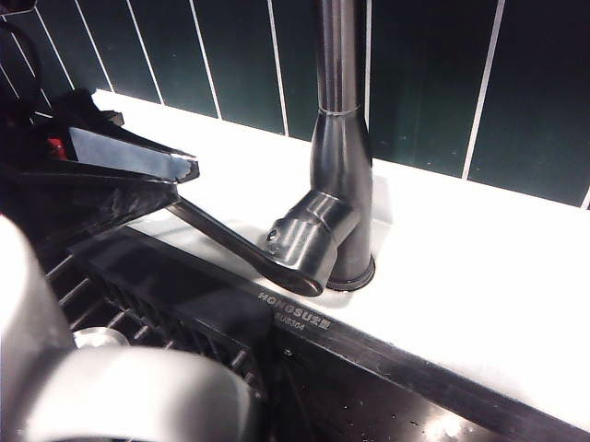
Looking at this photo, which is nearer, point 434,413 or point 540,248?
point 434,413

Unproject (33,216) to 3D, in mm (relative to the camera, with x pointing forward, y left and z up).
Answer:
(196, 124, 1)

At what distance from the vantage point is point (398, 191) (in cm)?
33.8

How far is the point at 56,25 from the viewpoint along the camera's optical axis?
0.456 m

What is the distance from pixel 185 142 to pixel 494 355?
34.7cm

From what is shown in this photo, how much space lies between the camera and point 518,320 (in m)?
0.288

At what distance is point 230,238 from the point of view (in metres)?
0.233

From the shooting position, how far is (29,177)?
0.182m

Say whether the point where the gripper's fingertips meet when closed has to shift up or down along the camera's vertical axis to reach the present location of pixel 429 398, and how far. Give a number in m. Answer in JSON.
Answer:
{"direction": "down", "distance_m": 0.068}

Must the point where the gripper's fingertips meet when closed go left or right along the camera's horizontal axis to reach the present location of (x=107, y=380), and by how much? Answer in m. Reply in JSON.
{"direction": "left", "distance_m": 0.024}

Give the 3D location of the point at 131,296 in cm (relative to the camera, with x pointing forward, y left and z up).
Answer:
(36.3, 14.6, -6.7)

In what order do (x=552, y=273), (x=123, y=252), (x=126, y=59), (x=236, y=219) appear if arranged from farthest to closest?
1. (x=126, y=59)
2. (x=236, y=219)
3. (x=123, y=252)
4. (x=552, y=273)

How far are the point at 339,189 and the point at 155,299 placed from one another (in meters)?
0.173

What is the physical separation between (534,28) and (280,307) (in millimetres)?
233

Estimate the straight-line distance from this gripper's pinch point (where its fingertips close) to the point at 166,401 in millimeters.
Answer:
30

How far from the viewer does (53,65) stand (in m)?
0.514

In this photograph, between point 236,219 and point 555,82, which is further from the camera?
point 236,219

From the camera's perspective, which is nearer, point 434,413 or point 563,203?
point 434,413

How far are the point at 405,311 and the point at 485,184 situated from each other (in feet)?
0.360

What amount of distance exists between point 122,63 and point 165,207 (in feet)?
1.005

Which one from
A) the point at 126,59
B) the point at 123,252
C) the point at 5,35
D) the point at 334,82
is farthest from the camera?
the point at 5,35

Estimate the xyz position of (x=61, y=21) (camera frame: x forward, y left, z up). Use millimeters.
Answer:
(448, 255, 212)

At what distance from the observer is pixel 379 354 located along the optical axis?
272 mm

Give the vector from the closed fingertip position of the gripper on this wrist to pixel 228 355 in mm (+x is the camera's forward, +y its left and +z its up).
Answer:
(218, 45, -65)

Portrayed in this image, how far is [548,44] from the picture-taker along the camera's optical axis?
230 millimetres

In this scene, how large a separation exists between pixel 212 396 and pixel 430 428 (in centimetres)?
22.9

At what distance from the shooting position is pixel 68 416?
0.067 m
